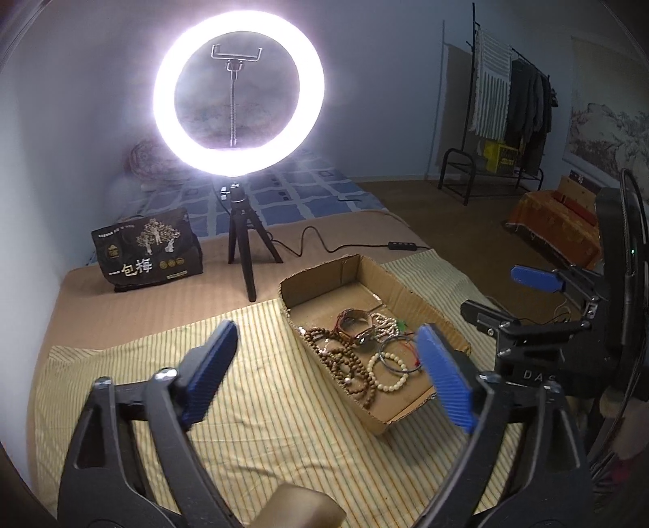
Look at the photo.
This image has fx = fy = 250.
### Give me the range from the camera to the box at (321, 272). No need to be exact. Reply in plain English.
Its depth is about 0.41 m.

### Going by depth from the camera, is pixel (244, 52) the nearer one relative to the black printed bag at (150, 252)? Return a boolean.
true

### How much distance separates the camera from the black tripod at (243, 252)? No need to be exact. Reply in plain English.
About 0.41 m from the camera.

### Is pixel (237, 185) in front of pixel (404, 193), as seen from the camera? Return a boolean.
true

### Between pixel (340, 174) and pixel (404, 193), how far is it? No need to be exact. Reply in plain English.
Roughly 0.87 m.

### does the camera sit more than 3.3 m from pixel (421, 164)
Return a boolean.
false

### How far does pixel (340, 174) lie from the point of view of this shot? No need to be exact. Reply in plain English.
1.06 m or so.

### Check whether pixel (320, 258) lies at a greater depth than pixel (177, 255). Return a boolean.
true

